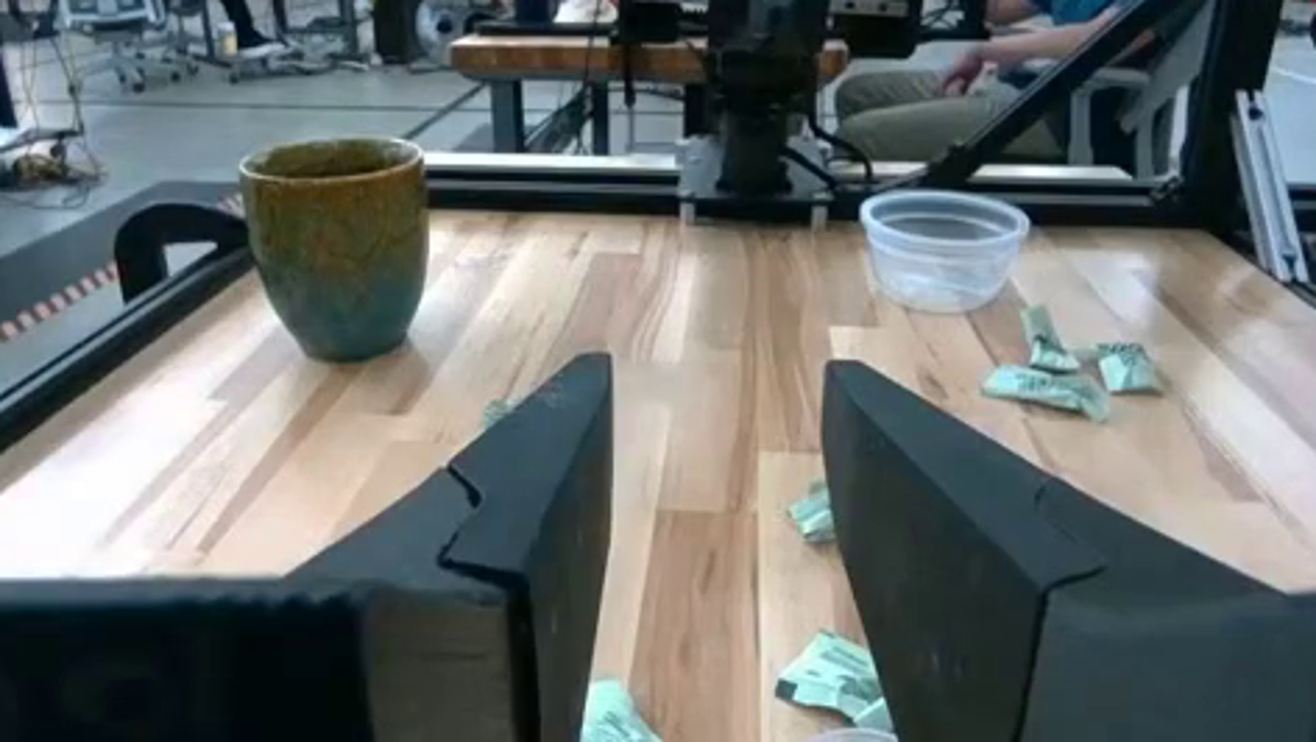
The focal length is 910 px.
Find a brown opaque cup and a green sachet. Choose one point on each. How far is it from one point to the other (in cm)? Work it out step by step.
Brown opaque cup: pixel (335, 191), depth ≈ 47.8 cm
Green sachet: pixel (1016, 383), depth ≈ 49.1 cm
Gap across the image ≈ 38.1 cm
Depth gap = 49.1 - 47.8 = 1.3 cm
Total distance = √(gap across the image² + depth gap²) = √(38.1² + 1.3²) = 38.1 cm
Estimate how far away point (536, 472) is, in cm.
7.6
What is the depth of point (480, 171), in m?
0.836
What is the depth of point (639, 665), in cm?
31.7
